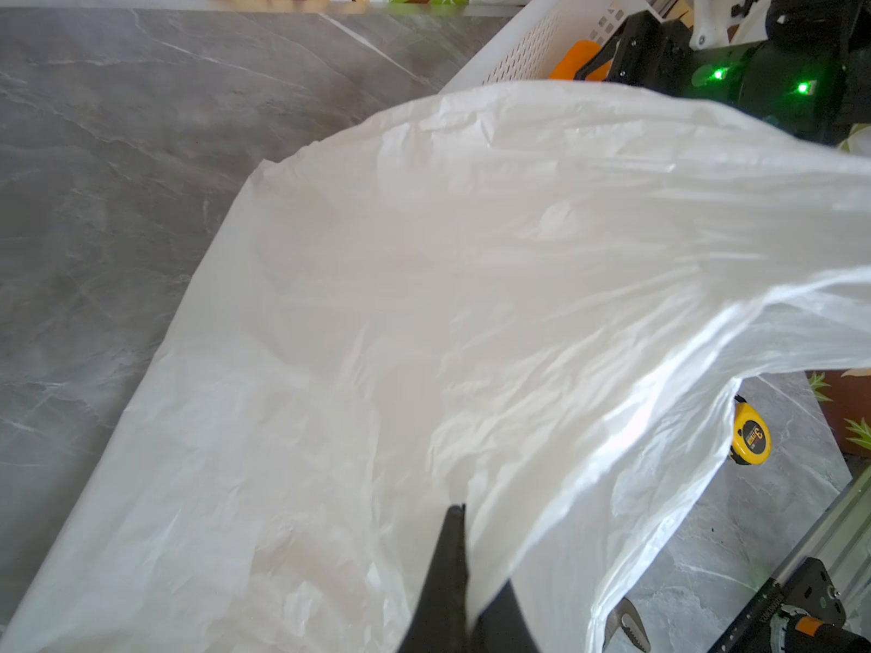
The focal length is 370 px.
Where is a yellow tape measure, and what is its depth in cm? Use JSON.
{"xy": [750, 443], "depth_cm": 41.4}
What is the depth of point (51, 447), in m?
0.232
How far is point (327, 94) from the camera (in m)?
0.357
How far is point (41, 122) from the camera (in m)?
0.269
